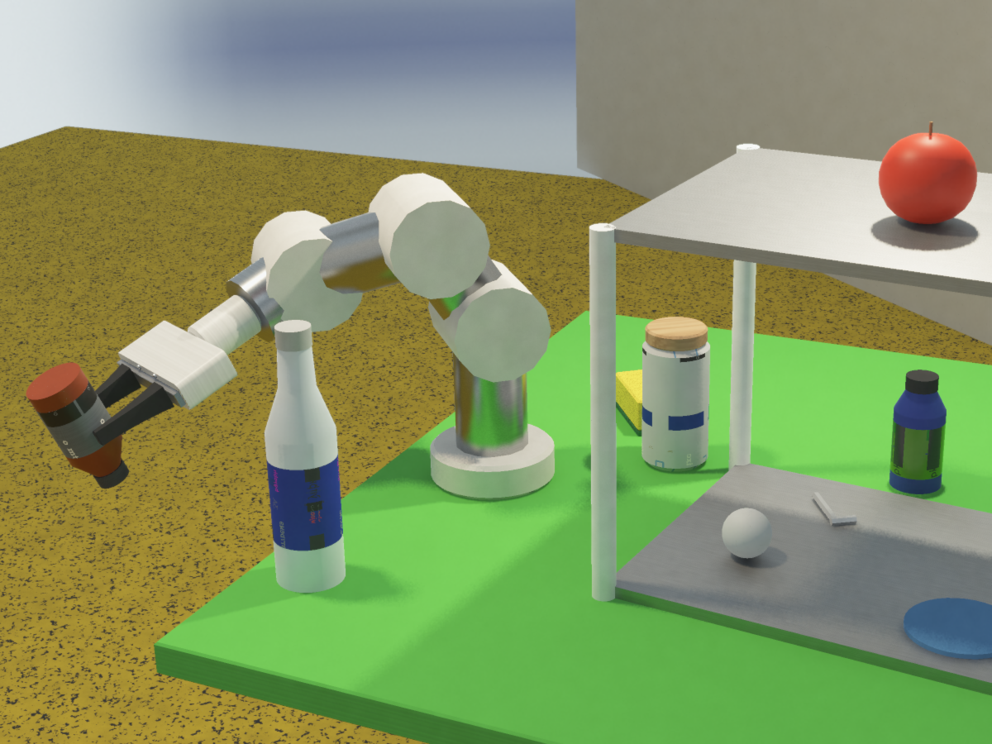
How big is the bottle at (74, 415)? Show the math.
Actual size: about 12.1 cm
Opposite edges: (46, 371), (118, 483)
Size in pixels = sqrt((118 - 46)^2 + (483 - 371)^2) = 133 px
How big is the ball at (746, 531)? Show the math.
Actual size: about 4.1 cm
Opposite edges: (746, 508), (746, 557)
Size in pixels = 557 - 508 = 49 px
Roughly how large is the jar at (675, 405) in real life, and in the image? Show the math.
Actual size: about 15.0 cm
Opposite edges: (675, 471), (676, 317)
Size in pixels = sqrt((676 - 675)^2 + (471 - 317)^2) = 154 px
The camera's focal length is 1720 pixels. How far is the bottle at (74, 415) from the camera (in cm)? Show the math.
Depth = focal length * actual size / size in pixels = 1720 * 12.1 / 133 = 156.5 cm
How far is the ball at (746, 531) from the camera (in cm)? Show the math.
Depth = focal length * actual size / size in pixels = 1720 * 4.1 / 49 = 143.9 cm
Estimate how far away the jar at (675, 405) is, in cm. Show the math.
Depth = focal length * actual size / size in pixels = 1720 * 15.0 / 154 = 167.5 cm
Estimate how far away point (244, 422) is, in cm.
422.3
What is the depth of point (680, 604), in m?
1.412
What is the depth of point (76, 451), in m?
1.531
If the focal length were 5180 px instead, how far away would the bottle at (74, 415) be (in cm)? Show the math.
Depth = focal length * actual size / size in pixels = 5180 * 12.1 / 133 = 471.3 cm
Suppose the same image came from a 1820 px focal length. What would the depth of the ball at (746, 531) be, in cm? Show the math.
Depth = focal length * actual size / size in pixels = 1820 * 4.1 / 49 = 152.3 cm
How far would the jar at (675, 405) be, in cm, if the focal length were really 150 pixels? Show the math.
Depth = focal length * actual size / size in pixels = 150 * 15.0 / 154 = 14.6 cm
